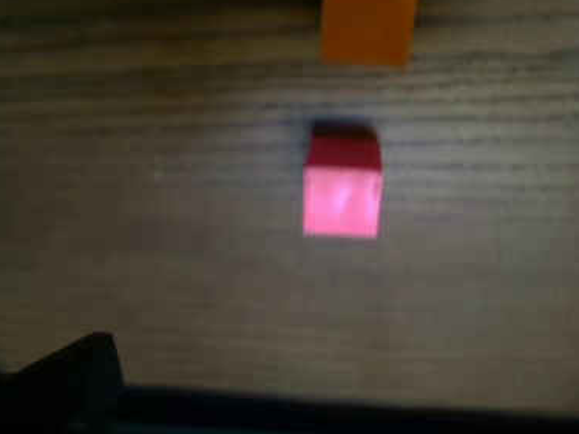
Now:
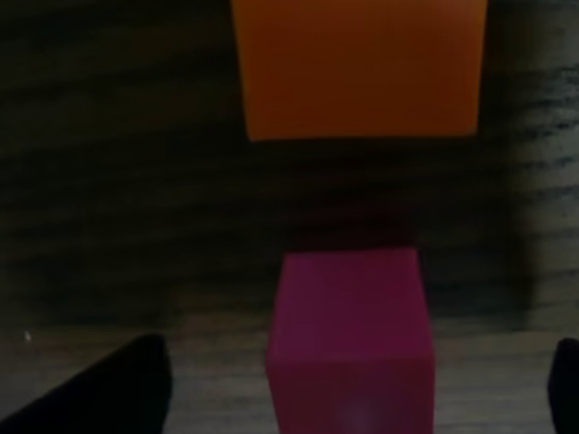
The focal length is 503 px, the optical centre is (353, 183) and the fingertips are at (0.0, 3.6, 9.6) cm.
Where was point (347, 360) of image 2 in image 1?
[340, 169]
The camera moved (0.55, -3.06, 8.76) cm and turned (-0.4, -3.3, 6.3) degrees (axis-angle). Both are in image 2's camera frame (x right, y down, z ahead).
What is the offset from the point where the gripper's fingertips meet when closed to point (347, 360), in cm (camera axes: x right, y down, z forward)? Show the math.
Match in image 1: (340, 169)
Lens distortion: small
Corrected for the turn = (340, 169) rotated by (0.4, 3.3, -6.3) degrees = (367, 165)
Disparity in y = 165 − 360 = -195 px
Pixels from centre = 165 − 183 = -18 px
Depth = (focal length × move down − pixels from centre × move ahead) / disparity = (503 × (-3.06) − (-18) × 8.76) / (-195) = (-1539.18 − (-157.68)) / (-195) = -1381.5 / (-195) = 7.1 cm
Right of the camera = (x − centre x) × depth / focal length = (347 − 353) × 7.1 / 503 = -0.1 cm
Down from the camera = (y − centre y) × depth / focal length = (360 − 183) × 7.1 / 503 = 2.5 cm
Offset = (right, down, depth) − fingertips = (-0.1, 2.5, 7.1) − (0.0, 3.6, 9.6) = (-0.1, -1.1, -2.5) cm
Would the fingertips close on that exact spot? no
